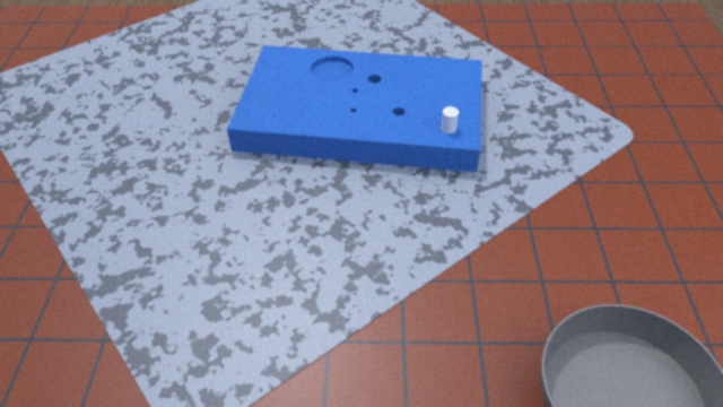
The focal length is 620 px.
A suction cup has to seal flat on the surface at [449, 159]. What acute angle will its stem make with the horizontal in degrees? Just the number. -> 0
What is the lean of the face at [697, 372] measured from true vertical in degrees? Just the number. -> 13
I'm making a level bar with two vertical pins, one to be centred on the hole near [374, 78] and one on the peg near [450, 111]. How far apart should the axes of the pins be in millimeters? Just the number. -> 81
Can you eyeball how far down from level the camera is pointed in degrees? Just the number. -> 47
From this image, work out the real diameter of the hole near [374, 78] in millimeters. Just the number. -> 11
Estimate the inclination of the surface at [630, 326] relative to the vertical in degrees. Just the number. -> 13
